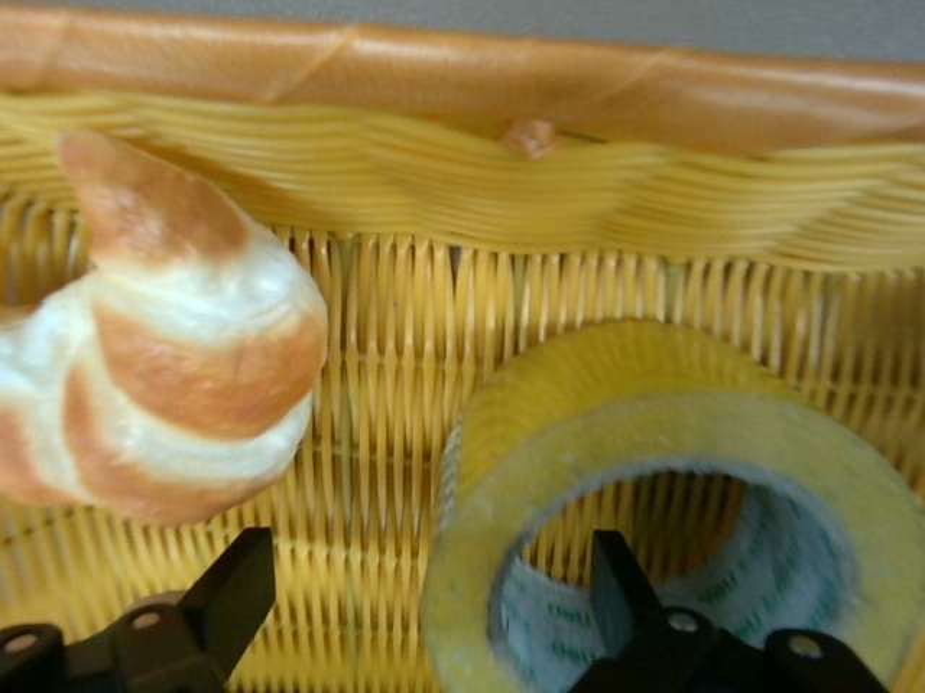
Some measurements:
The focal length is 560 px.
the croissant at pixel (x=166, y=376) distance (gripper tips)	9.4 cm
